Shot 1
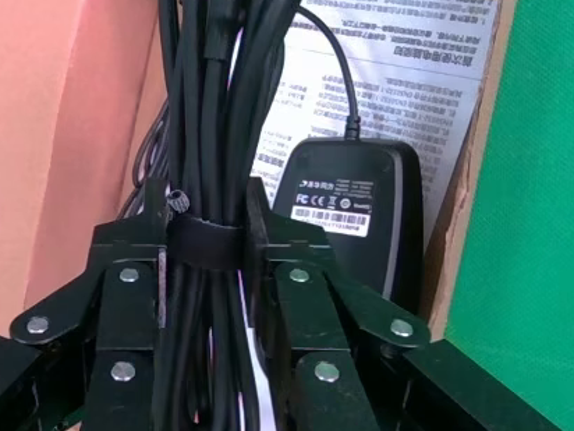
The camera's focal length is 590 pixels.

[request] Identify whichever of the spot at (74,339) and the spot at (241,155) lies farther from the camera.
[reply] spot at (241,155)
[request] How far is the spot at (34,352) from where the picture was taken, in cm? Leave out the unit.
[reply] 9.4
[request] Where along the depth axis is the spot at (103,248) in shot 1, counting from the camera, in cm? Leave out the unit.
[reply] 12.8
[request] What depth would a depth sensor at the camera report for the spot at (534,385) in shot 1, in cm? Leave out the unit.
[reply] 26.0
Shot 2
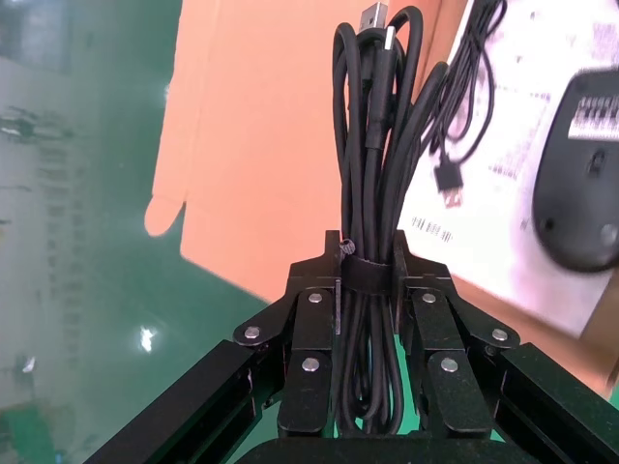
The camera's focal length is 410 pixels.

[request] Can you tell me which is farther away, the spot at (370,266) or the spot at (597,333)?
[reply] spot at (597,333)
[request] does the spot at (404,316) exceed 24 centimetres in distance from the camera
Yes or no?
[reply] no
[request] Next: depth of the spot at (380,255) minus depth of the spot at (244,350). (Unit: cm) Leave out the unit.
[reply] 4.8
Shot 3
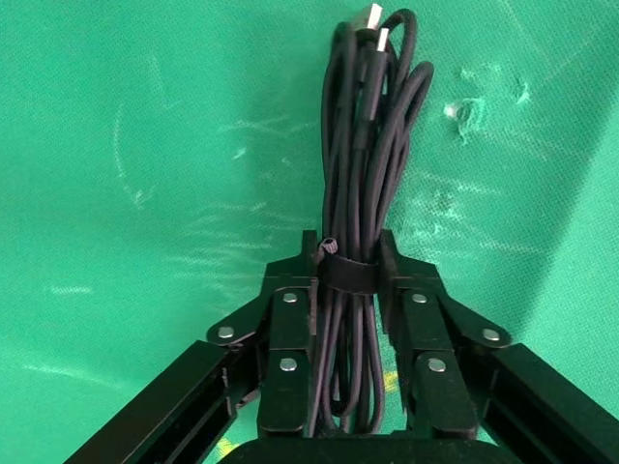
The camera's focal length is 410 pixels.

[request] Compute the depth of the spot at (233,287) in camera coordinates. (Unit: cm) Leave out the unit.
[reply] 19.1
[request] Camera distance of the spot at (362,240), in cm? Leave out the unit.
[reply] 14.8
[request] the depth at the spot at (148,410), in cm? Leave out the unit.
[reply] 8.3
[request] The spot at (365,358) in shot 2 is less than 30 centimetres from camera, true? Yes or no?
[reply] yes
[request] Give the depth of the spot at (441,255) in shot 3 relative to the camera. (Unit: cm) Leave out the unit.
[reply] 18.2
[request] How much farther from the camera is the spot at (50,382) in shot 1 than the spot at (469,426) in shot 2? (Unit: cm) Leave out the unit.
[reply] 2.3
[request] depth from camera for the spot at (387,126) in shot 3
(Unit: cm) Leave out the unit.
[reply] 13.9
